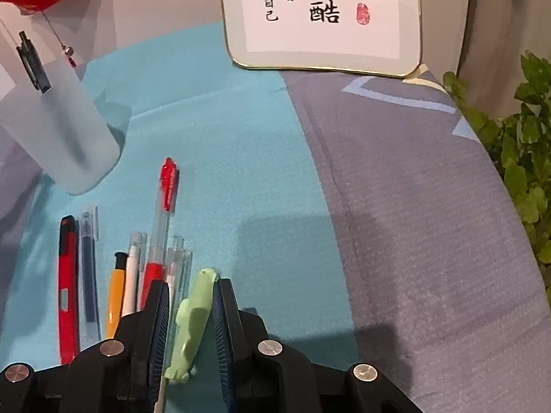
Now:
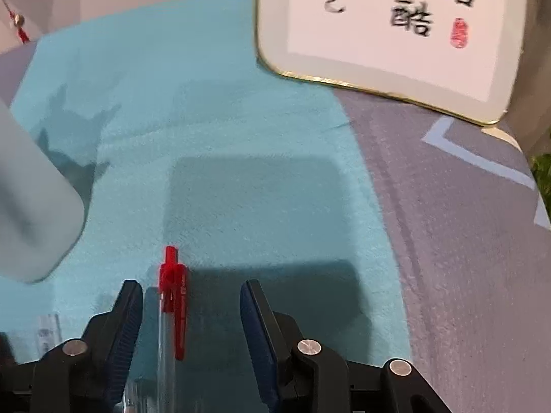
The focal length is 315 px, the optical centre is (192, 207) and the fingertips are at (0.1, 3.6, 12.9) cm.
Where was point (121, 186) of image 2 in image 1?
[142, 134]
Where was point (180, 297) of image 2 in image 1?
[170, 178]
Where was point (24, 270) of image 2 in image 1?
[76, 184]
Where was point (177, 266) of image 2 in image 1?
[171, 163]
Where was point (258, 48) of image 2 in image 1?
[229, 52]
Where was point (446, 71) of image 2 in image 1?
[358, 43]
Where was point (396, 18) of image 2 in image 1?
[313, 15]
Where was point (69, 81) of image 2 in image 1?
[108, 87]
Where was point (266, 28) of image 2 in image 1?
[231, 38]
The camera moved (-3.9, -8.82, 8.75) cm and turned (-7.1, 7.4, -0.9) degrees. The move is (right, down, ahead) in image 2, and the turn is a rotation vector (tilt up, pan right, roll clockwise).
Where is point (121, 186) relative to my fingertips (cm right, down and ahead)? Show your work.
Match in image 1: (142, 134)
Lens distortion: small
With the camera's turn undone = (142, 134) rotated by (7.1, -7.4, 0.9) degrees = (98, 87)
Shift in y = 87 − 186 = -99 px
Pixels from centre = 87 − 207 = -120 px
Depth = (focal length × move down − pixels from centre × move ahead) ÷ shift = (315 × (-8.82) − (-120) × 8.75) ÷ (-99) = (-2778.3 − (-1050)) ÷ (-99) = -1728.3 ÷ (-99) = 17.5 cm
Right of the camera = (x − centre x) × depth ÷ focal length = (121 − 192) × 17.5 ÷ 315 = -3.9 cm
Down from the camera = (y − centre y) × depth ÷ focal length = (186 − 207) × 17.5 ÷ 315 = -1.2 cm
From the fingertips = (right, down, depth) − fingertips = (-3.9, -1.2, 17.5) − (0.1, 3.6, 12.9) = (-4.0, -4.8, 4.6) cm
Between the fingers? no
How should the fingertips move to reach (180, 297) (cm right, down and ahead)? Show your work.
Match in image 1: (170, 178)
Lens distortion: small
With the camera's turn undone = (170, 178) rotated by (7.1, -7.4, 0.9) degrees = (128, 136)
Shift in y = 136 − 297 = -161 px
Pixels from centre = 136 − 207 = -71 px
Depth = (focal length × move down − pixels from centre × move ahead) ÷ shift = (315 × (-8.82) − (-71) × 8.75) ÷ (-161) = (-2778.3 − (-621.25)) ÷ (-161) = -2157.05 ÷ (-161) = 13.4 cm
Right of the camera ≈ -0.5 cm
Down from the camera ≈ 4.0 cm
From the fingertips = (right, down, depth) − fingertips = (-0.5, 4.0, 13.4) − (0.1, 3.6, 12.9) = (-0.6, 0.4, 0.5) cm
Between the fingers? yes
